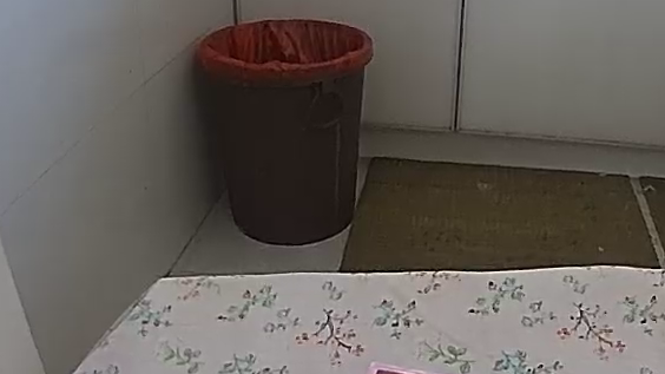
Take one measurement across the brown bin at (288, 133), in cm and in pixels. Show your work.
Physical size ≈ 37.5 cm
Edge pixels: (283, 19), (283, 245)
Apparent size = 245 - 19 = 226 px
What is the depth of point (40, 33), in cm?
65.4
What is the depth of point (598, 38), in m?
1.201
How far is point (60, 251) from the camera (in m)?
0.734
